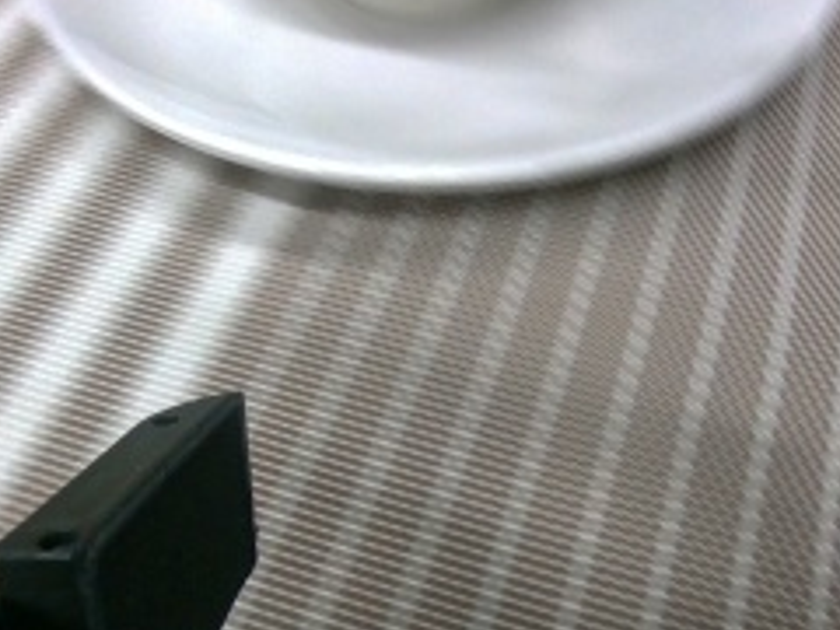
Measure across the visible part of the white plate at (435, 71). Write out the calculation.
Actual size: about 13.9 cm
Edge pixels: (92, 89), (771, 89)
Apparent size = 771 - 92 = 679 px
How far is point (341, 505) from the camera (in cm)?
13.0
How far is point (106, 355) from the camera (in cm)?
14.4
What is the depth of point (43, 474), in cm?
13.3
